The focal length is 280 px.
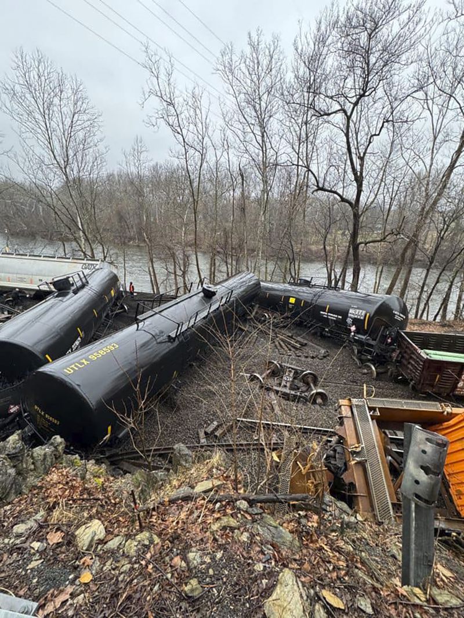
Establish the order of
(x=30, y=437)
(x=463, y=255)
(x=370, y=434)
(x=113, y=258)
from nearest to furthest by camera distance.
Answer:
(x=370, y=434), (x=30, y=437), (x=463, y=255), (x=113, y=258)

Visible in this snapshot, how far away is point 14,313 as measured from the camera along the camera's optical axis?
13273mm

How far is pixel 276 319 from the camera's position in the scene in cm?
1400

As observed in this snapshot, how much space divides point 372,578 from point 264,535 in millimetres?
1119

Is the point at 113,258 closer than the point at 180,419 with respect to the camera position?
No

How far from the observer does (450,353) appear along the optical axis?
985cm

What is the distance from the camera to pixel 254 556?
2910 millimetres

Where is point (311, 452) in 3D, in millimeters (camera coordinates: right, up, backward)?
(1358, -2457, -4781)

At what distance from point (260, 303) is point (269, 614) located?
1322 cm

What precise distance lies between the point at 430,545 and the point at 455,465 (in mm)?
4506

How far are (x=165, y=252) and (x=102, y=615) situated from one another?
2725cm

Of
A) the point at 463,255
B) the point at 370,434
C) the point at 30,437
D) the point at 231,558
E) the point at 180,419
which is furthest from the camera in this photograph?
the point at 463,255

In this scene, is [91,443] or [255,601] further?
[91,443]

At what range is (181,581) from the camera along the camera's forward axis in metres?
2.66

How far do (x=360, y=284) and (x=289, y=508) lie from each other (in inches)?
1227

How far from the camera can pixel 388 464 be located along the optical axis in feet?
20.2

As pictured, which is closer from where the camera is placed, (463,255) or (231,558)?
(231,558)

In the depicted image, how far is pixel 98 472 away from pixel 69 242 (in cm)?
5001

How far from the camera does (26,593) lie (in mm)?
2574

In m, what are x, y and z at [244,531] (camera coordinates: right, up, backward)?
(0.14, -2.59, -3.23)

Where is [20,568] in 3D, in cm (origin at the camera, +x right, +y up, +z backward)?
(-216, -265, -284)

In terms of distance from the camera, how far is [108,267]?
1609 centimetres

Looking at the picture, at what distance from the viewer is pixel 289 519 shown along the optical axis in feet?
11.9
